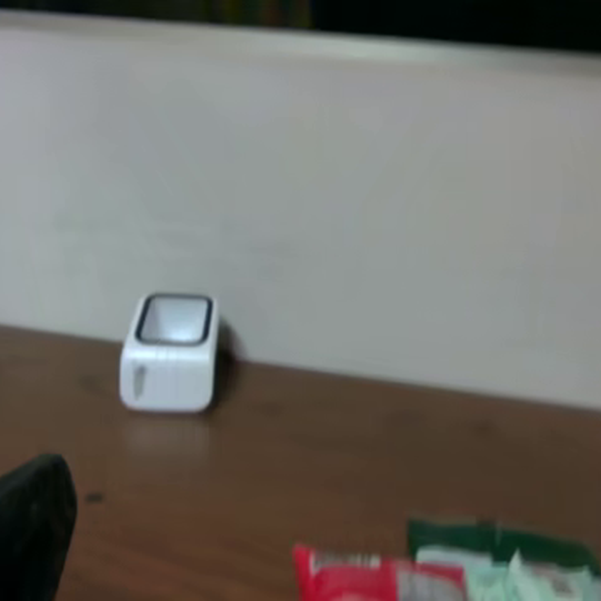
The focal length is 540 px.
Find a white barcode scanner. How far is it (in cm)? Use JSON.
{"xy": [169, 344], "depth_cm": 52.5}
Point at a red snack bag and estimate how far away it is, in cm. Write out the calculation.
Location: (336, 576)
Endpoints: (297, 573), (461, 573)
Span in the image = 461 - 297 = 164 px
Physical span ≈ 10.1 cm
Depth = focal length * physical span / span in the image = 540 * 10.1 / 164 = 33.3 cm
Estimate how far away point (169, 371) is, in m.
0.515
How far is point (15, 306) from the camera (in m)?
0.685
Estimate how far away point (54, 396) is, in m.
0.541
